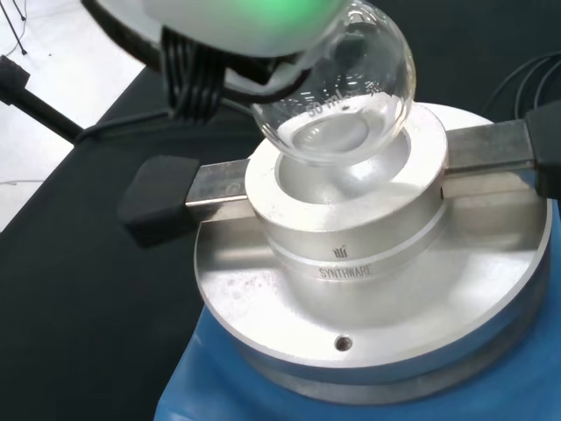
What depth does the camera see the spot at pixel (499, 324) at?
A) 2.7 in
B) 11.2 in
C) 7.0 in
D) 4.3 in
C
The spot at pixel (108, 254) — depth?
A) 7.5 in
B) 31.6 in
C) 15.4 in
C
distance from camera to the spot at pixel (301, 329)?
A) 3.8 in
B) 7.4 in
B
